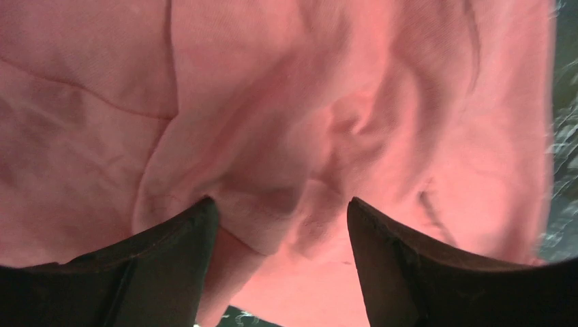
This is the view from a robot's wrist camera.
Would you say pixel x=255, y=227 sits under 300 mm away from the camera?
1: No
2: Yes
2
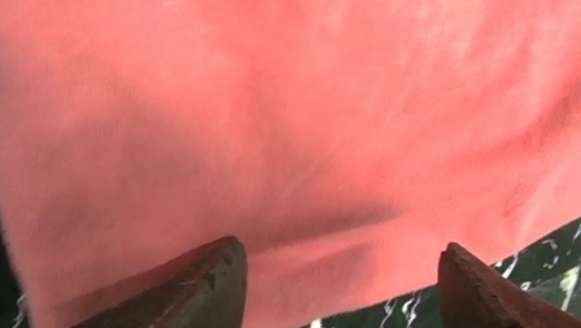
Would you say pixel x=189, y=280 sits under 200 mm away from the camera?
1: No
2: Yes
2
